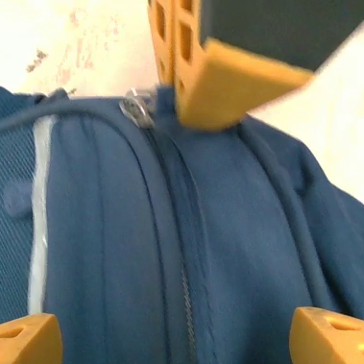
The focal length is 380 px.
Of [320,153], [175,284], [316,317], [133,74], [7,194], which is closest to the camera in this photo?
[316,317]

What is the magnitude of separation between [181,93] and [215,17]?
0.032m

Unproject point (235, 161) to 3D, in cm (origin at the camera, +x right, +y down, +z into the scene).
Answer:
(1.7, -0.7, 12.6)

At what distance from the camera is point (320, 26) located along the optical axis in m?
0.096

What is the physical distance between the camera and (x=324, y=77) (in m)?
0.278

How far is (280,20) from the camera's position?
91mm

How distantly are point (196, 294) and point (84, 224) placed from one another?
0.140 ft

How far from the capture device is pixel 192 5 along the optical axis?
9.9 centimetres

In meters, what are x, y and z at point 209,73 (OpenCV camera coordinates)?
(0.007, -0.028, 0.097)

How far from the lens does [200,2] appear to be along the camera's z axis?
0.088 meters

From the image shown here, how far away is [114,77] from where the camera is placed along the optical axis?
0.345 m

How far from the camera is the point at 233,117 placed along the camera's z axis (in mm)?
120

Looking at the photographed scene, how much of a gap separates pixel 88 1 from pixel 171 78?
34.5 centimetres

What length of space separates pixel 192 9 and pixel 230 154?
0.048 meters

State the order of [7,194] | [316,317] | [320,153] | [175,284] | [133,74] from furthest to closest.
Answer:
[133,74], [320,153], [7,194], [175,284], [316,317]

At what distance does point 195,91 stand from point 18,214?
0.272 ft

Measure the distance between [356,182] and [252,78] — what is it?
0.552 feet

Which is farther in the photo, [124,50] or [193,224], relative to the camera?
[124,50]

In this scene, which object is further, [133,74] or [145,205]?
[133,74]

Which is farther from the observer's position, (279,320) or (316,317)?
(279,320)

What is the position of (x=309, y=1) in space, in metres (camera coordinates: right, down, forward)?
(0.030, -0.043, 0.091)

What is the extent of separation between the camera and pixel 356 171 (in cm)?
24.1

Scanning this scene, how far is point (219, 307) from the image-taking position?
108 mm
